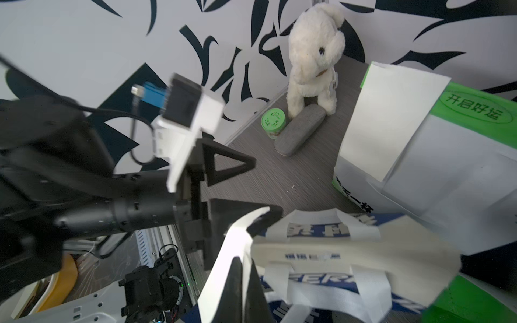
<question>how wide would u say the green-lidded can seen at (273,118) is
A rough figure will do.</question>
<answer>71 mm.</answer>
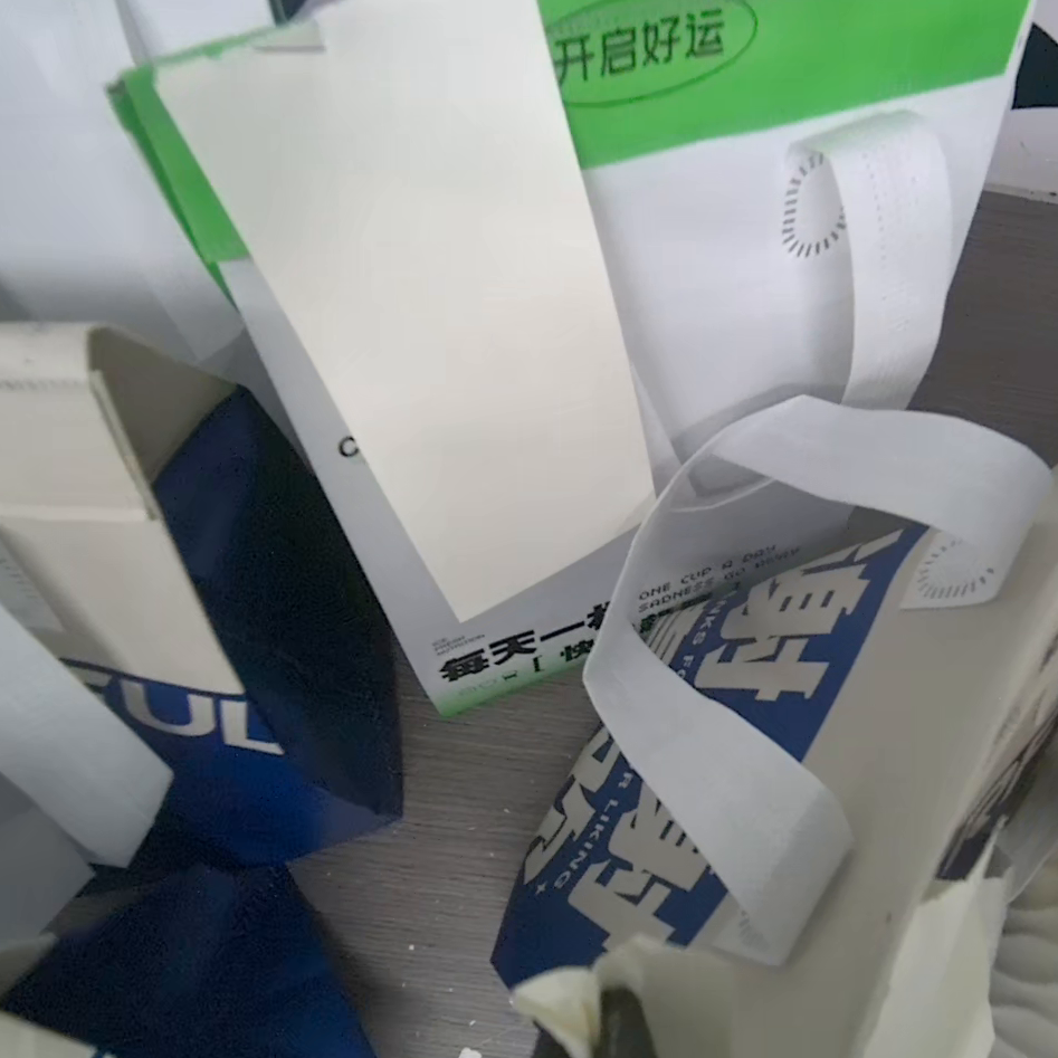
<question>how wide would u say the curled cream sheet seen at (373,131) is
A rough figure will do.</question>
<answer>65 mm.</answer>
